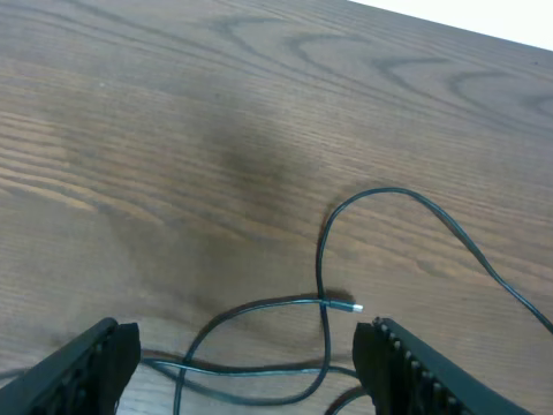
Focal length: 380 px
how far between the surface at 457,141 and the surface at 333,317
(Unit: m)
0.257 m
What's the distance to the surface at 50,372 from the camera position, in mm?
62 mm
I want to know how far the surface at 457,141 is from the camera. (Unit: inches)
17.4 in
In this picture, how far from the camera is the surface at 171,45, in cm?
40.8 cm
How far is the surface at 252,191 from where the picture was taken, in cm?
36.0 cm
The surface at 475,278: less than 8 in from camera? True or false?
false
